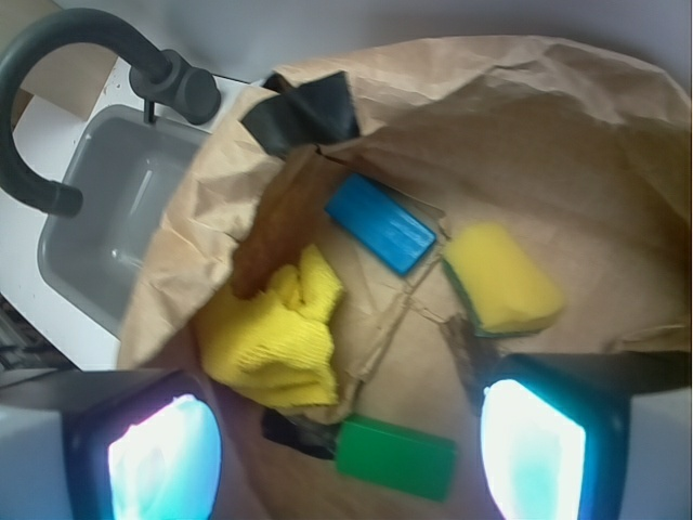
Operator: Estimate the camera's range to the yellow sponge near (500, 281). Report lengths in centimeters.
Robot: That's 16.3cm.
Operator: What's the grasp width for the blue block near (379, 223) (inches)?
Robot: Roughly 1.2in.
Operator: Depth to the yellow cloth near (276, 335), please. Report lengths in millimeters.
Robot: Close to 158mm.
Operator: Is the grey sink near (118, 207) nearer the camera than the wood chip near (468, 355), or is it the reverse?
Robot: The wood chip is nearer.
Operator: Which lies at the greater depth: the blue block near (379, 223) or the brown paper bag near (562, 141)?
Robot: The blue block is the more distant one.
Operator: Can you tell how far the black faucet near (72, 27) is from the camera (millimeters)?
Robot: The camera is 182mm from the black faucet near (72, 27).
